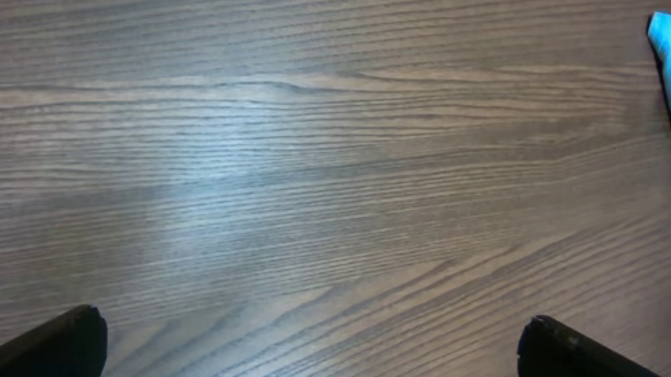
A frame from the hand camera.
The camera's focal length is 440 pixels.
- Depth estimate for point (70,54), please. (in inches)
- Close to 10.7 in.
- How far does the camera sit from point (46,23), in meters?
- Around 0.266 m.
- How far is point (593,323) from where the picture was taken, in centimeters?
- Maybe 43.8 cm.
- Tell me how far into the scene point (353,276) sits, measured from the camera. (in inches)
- The camera is 13.5 in from point (353,276).
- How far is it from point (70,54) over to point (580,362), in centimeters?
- Just about 31.1 cm.
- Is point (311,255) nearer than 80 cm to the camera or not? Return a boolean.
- true
